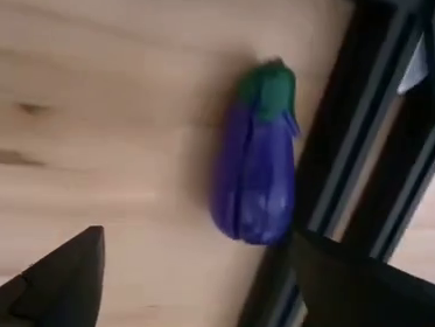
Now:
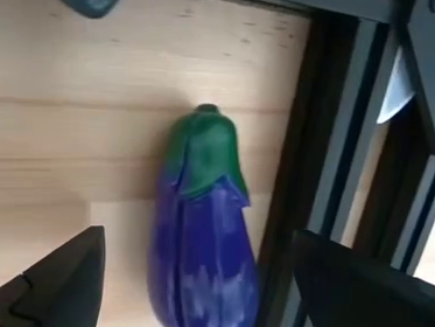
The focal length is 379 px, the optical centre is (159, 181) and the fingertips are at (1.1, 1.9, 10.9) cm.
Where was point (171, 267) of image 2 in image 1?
[235, 178]
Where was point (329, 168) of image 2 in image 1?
[354, 125]
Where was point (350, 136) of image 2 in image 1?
[374, 101]
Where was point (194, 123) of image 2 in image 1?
[266, 71]
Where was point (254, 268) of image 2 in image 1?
[293, 188]
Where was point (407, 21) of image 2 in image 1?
[432, 14]
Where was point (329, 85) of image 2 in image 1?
[363, 58]
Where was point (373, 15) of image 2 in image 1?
[407, 6]
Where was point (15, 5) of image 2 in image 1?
out of view
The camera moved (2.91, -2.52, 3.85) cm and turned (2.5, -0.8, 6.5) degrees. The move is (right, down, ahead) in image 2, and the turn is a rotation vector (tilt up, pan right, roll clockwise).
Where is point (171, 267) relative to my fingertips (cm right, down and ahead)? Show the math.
Match in image 1: (235, 178)
Lens distortion: small
Corrected for the turn = (235, 178) rotated by (-2.5, 0.8, -6.5) degrees = (241, 186)
Shift in y = 186 - 267 = -81 px
Pixels from centre = 186 - 181 = 5 px
Depth = (focal length * move down - pixels from centre * move ahead) / shift = (379 * (-2.52) - 5 * 3.85) / (-81) = (-955.08 - 19.25) / (-81) = -974.33 / (-81) = 12.0 cm
Right of the camera = (x - centre x) * depth / focal length = (171 - 159) * 12.0 / 379 = 0.4 cm
Down from the camera = (y - centre y) * depth / focal length = (267 - 181) * 12.0 / 379 = 2.7 cm
From the fingertips = (right, down, depth) - fingertips = (0.4, 2.7, 12.0) - (1.1, 1.9, 10.9) = (-0.7, 0.8, 1.1) cm
Between the fingers? maybe
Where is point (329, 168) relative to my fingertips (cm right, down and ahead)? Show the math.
Match in image 1: (354, 125)
Lens distortion: small
Corrected for the turn = (354, 125) rotated by (-2.5, 0.8, -6.5) degrees = (353, 119)
Shift in y = 119 - 168 = -49 px
Pixels from centre = 119 - 181 = -62 px
Depth = (focal length * move down - pixels from centre * move ahead) / shift = (379 * (-2.52) - (-62) * 3.85) / (-49) = (-955.08 - (-238.7)) / (-49) = -716.38 / (-49) = 14.6 cm
Right of the camera = (x - centre x) * depth / focal length = (329 - 159) * 14.6 / 379 = 6.5 cm
Down from the camera = (y - centre y) * depth / focal length = (168 - 181) * 14.6 / 379 = -0.5 cm
From the fingertips = (right, down, depth) - fingertips = (6.5, -0.5, 14.6) - (1.1, 1.9, 10.9) = (5.4, -2.4, 3.7) cm
Between the fingers? no
